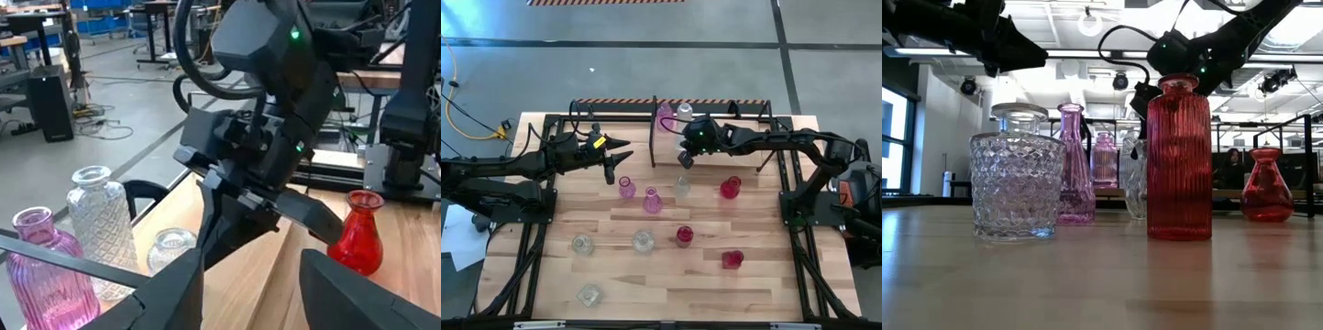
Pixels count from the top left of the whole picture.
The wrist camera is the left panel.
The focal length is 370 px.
Q1. How far should I advance the hand so its fingertips are level with the pink ribbed vase located at [52, 277]? Answer in mm.
A1. 163 millimeters

Q2. Does pointing the jaws straight at the pink ribbed vase located at [52, 277] require an upward or a downward shift in the gripper camera image?
A2. down

Q3. how much do we shift the wrist sideways to center the fingers on the pink ribbed vase located at [52, 277]
Answer in mm.
A3. left by 150 millimeters

